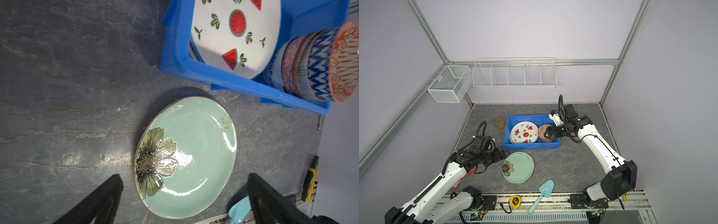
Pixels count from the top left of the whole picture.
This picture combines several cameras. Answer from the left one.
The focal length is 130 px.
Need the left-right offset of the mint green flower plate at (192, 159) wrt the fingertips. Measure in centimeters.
Right by 2.1 cm
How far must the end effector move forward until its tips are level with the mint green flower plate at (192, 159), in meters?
0.109 m
